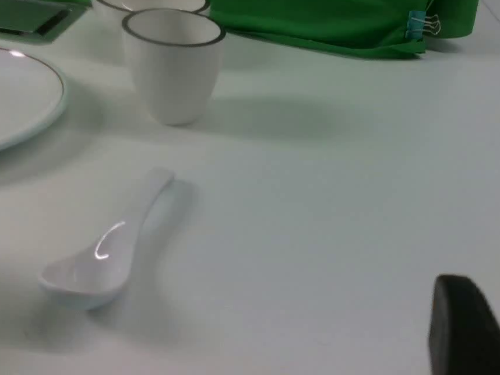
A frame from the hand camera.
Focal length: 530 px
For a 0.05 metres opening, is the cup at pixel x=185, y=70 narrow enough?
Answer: No.
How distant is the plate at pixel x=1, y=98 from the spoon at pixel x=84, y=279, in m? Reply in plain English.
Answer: About 0.210 metres apart.
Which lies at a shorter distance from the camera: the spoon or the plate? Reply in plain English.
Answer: The spoon is nearer the lens.
